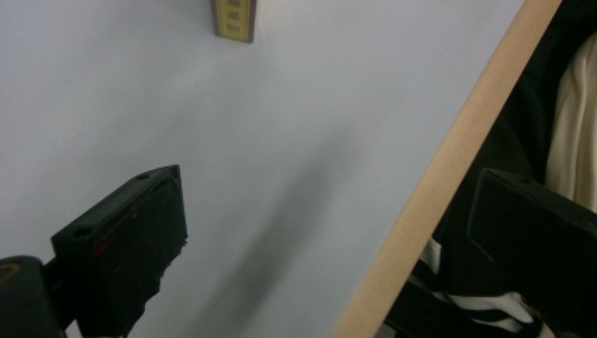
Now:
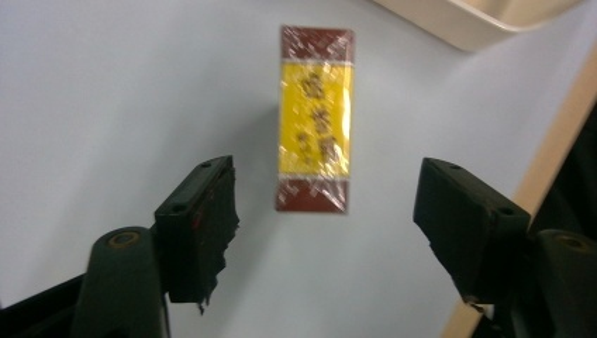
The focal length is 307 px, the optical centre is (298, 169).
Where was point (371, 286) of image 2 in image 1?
[305, 173]
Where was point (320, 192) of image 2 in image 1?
moved
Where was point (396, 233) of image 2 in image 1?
[341, 115]
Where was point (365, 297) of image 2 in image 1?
[297, 186]
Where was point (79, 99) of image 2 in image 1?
out of view
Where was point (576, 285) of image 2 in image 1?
on the gripper
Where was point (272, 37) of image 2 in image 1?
out of view
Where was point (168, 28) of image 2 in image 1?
out of view
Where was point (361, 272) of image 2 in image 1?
[295, 154]
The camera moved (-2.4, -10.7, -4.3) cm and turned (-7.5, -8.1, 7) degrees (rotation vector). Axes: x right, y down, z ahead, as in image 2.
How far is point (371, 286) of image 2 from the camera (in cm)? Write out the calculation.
Match in image 1: (305, 173)
Lens distortion: small
With the camera's turn undone = (305, 173) rotated by (7.5, 8.1, -7) degrees = (347, 129)
Parallax in y = 129 - 286 = -157 px
Pixels from centre = 129 - 169 = -40 px
Depth = (focal length * move down - pixels from centre * move ahead) / parallax = (307 * (-10.7) - (-40) * (-4.3)) / (-157) = (-3284.9 - 172) / (-157) = -3456.9 / (-157) = 22.0 cm
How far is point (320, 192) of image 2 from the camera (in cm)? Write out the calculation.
Match in image 1: it moved, so can't triangulate
Depth: about 9.7 cm
